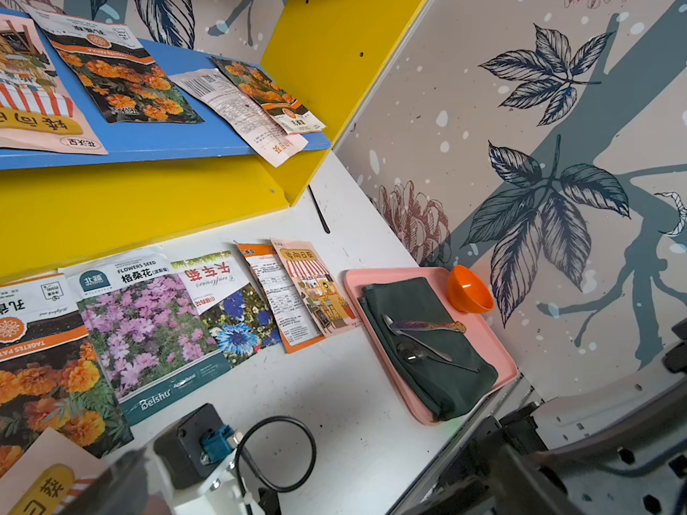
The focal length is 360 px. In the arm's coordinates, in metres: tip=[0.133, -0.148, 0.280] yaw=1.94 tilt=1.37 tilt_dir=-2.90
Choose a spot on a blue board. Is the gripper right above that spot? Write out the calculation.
Blue board: pixel (157, 137)
Spot straight below the gripper: below the picture
Gap right in the picture ≈ -0.114 m
Gap up in the picture ≈ 0.308 m
Picture right, in the arm's axes = (cos(yaw), sin(yaw)) = (cos(1.94), sin(1.94)) = (-0.361, 0.933)
Picture up, in the arm's axes = (-sin(yaw), cos(yaw)) = (-0.933, -0.361)
Move = gap right × picture right + gap up × picture up = -0.114 × (-0.361, 0.933) + 0.308 × (-0.933, -0.361) = (-0.246, -0.218) m
Goal = tip + move = (0.133, -0.148) + (-0.246, -0.218) = (-0.113, -0.366) m
Distance to move = √((-0.246)² + (-0.218)²) = 0.329 m
Lined up (within 0.02 m)? 0.329 ≥ 0.02, so no
